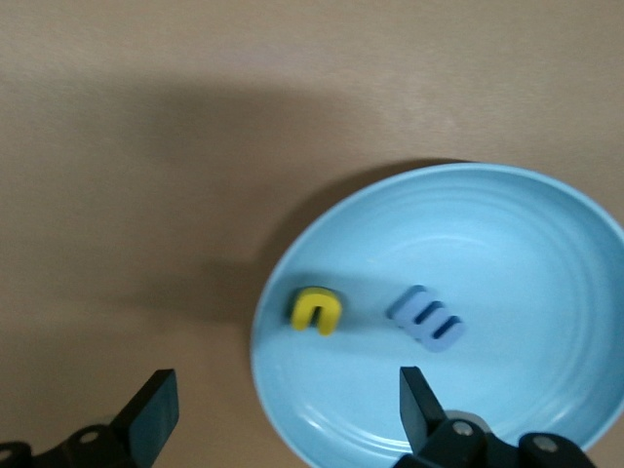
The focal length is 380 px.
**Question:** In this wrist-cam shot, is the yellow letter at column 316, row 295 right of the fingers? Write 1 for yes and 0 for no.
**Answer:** 1

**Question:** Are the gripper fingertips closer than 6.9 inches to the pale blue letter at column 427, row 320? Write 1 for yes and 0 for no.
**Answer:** 1

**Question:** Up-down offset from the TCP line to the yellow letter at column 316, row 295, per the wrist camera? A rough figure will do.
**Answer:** Moving 1 inch up aligns it.

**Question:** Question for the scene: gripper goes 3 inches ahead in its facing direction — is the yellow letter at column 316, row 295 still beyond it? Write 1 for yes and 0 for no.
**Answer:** 0

